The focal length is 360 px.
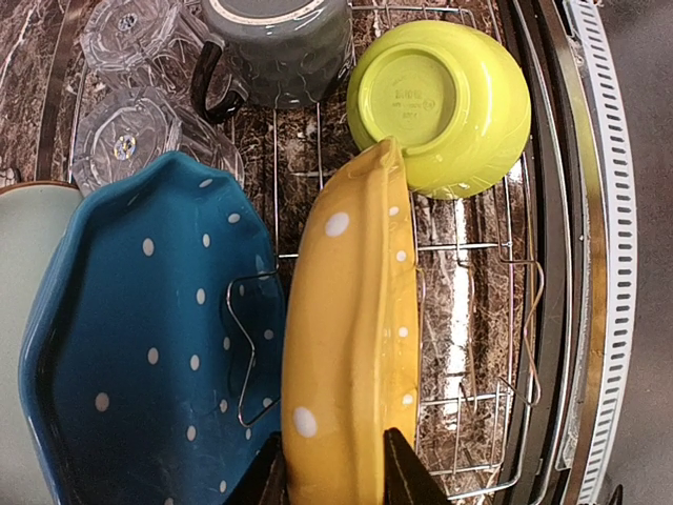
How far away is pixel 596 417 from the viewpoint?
13.8cm

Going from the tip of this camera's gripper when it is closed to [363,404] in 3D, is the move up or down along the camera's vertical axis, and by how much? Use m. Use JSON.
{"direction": "up", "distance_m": 0.025}

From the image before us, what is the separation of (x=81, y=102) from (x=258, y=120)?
0.638ft

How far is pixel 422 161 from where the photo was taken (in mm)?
174

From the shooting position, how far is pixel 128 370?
0.12 m

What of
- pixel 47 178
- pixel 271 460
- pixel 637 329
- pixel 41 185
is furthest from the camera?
pixel 47 178

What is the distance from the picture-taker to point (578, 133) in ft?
0.50

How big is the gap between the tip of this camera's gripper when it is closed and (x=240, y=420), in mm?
121

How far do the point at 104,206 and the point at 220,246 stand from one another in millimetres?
92

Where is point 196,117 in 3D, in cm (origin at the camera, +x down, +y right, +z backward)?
(-7.6, -7.3, -18.2)

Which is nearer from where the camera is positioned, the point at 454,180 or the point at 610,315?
the point at 454,180

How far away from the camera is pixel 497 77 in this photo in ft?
0.50

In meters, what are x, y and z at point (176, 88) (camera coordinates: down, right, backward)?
(-0.092, -0.085, -0.175)

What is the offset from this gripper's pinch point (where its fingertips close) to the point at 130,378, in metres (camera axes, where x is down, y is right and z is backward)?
(-0.007, -0.077, -0.024)

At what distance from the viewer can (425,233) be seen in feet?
0.84

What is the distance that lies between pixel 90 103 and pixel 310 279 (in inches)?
13.15

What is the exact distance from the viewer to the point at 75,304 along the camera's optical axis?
9.2cm

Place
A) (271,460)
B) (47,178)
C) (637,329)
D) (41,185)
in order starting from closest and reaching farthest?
(271,460) → (41,185) → (637,329) → (47,178)

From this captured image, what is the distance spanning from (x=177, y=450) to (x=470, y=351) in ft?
0.70

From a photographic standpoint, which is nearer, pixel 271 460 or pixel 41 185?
pixel 271 460

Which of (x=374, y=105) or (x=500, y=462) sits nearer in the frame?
(x=374, y=105)

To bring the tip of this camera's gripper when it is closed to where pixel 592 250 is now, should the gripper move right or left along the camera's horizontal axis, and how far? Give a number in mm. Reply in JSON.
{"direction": "right", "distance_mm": 134}

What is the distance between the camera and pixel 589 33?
245 mm

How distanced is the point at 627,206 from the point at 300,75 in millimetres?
295

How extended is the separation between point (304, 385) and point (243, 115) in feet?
0.80

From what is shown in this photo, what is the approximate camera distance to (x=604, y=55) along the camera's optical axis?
24.4 centimetres

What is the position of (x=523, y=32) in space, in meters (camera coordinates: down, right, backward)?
(-0.201, 0.178, -0.252)
